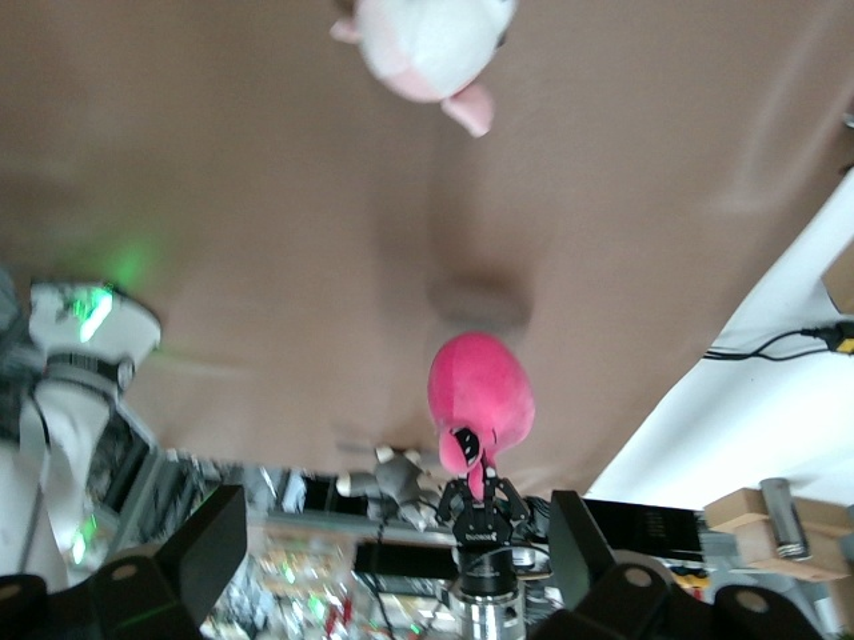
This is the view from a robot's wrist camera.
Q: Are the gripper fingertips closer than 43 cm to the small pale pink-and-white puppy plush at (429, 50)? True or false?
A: True.
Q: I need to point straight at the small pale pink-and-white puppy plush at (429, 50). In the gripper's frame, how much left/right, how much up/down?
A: Right 0.9 cm and up 23.9 cm.
